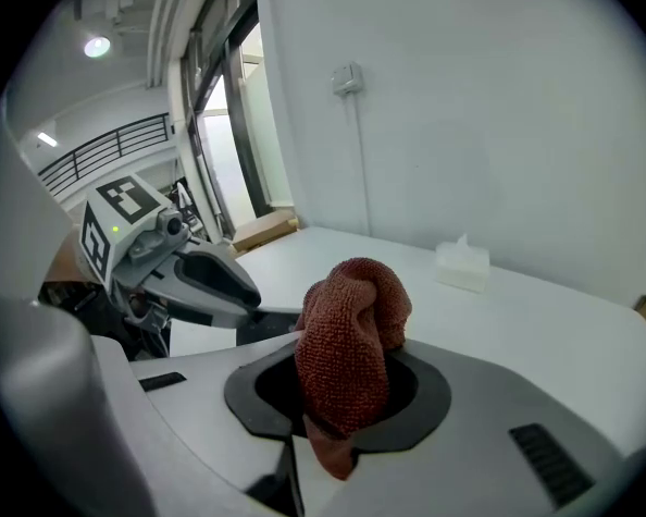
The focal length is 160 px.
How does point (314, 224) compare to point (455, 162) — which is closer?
point (455, 162)

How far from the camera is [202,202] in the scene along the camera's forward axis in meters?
2.975

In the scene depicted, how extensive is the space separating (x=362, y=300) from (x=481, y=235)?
47.3 centimetres

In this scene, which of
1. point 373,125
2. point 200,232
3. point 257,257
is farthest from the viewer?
point 200,232

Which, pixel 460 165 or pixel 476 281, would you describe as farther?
pixel 460 165

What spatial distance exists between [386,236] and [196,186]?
3908mm

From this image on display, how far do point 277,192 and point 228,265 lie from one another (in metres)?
1.402

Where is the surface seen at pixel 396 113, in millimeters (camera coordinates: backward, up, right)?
(-316, 380, 185)

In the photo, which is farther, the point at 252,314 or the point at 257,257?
the point at 257,257

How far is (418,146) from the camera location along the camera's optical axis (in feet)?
1.076

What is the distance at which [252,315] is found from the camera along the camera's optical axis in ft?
0.504

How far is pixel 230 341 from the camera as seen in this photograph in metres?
0.282

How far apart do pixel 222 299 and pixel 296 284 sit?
0.860 feet

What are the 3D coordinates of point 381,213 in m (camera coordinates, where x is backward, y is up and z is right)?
(-0.505, 0.146, 0.189)

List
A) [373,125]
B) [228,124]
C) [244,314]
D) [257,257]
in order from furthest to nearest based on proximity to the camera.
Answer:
[228,124] → [257,257] → [373,125] → [244,314]

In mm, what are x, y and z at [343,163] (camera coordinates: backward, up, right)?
(-504, 321, 64)

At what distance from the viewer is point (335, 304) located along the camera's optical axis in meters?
0.069

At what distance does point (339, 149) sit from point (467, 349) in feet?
1.990

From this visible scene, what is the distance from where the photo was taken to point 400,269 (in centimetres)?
34.5

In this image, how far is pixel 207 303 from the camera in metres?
0.128

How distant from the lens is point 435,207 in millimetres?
375

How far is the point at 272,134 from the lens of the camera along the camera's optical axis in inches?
42.65

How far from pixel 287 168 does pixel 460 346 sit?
31.56 inches
